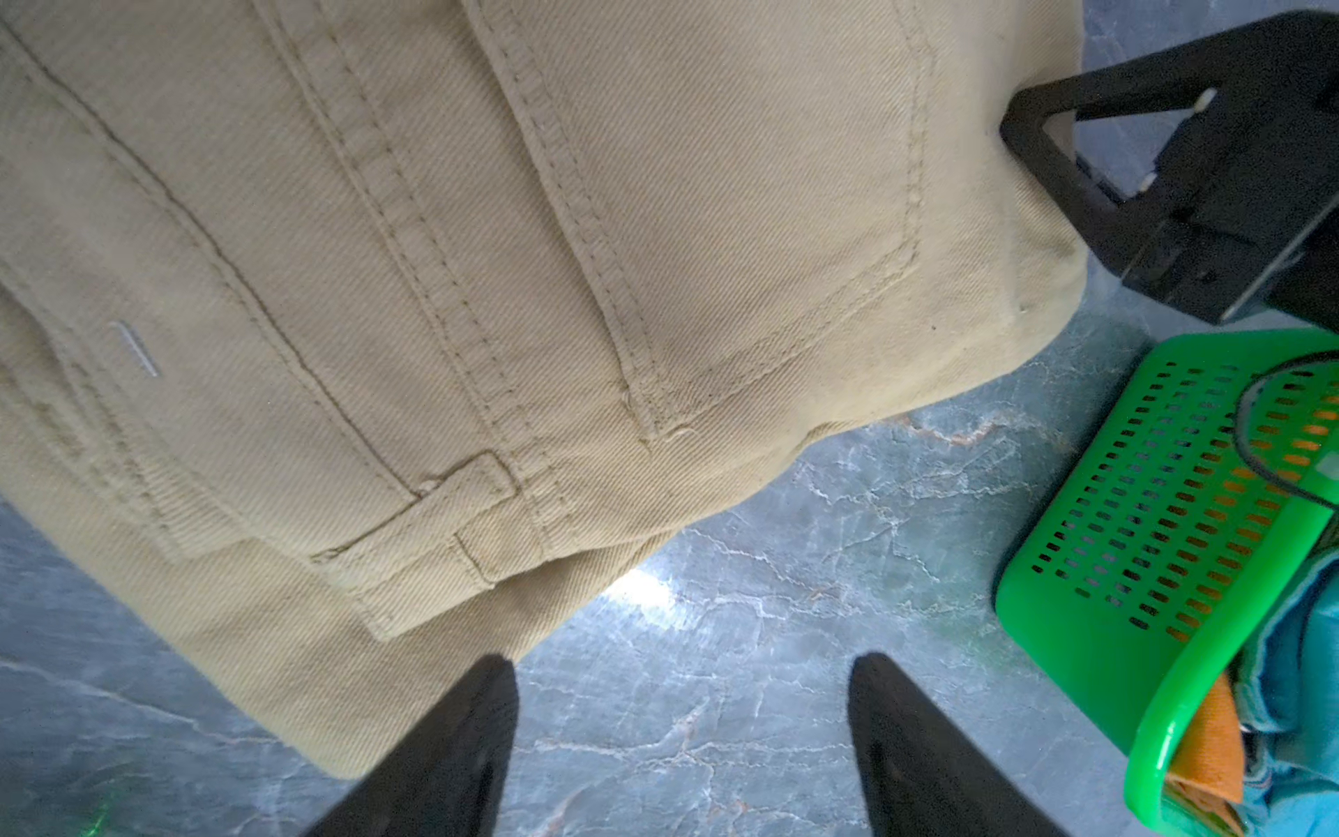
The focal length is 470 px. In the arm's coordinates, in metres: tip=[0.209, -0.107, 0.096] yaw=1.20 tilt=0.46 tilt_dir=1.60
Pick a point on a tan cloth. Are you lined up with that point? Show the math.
Tan cloth: at (453, 286)
Where the gripper would land: (596, 539)
Offset right in the picture ≈ -0.032 m
Offset up in the picture ≈ 0.070 m
Picture right, in the arm's axes = (cos(yaw), sin(yaw)) = (cos(1.20), sin(1.20)) = (0.362, 0.932)
Picture up, in the arm's axes = (-sin(yaw), cos(yaw)) = (-0.932, 0.362)
Move = offset right * picture right + offset up * picture up = -0.032 * (0.362, 0.932) + 0.070 * (-0.932, 0.362) = (-0.077, -0.004) m
Target = tip + move = (0.209, -0.107) + (-0.077, -0.004) = (0.132, -0.111) m
Length of the move = sqrt((-0.077)^2 + (-0.004)^2) = 0.077 m
Lined up (within 0.02 m)? 0.077 >= 0.02, so no
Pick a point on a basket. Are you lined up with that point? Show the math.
Basket: at (1160, 556)
Where the gripper would land: (596, 539)
Offset right in the picture ≈ 0.269 m
Offset up in the picture ≈ -0.053 m
Picture right, in the arm's axes = (cos(yaw), sin(yaw)) = (cos(1.20), sin(1.20)) = (0.362, 0.932)
Picture up, in the arm's axes = (-sin(yaw), cos(yaw)) = (-0.932, 0.362)
Move = offset right * picture right + offset up * picture up = 0.269 * (0.362, 0.932) + (-0.053) * (-0.932, 0.362) = (0.147, 0.232) m
Target = tip + move = (0.209, -0.107) + (0.147, 0.232) = (0.356, 0.125) m
Length of the move = sqrt(0.147^2 + 0.232^2) = 0.275 m
Lined up (within 0.02 m)? 0.275 >= 0.02, so no
